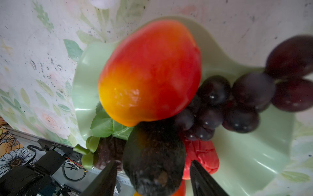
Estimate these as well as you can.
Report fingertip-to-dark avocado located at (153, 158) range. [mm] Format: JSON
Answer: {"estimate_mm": 30}
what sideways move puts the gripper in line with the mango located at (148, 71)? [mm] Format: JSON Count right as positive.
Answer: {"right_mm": -1}
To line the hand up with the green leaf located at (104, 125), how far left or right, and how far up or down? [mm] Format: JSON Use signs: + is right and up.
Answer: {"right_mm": -52, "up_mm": 14}
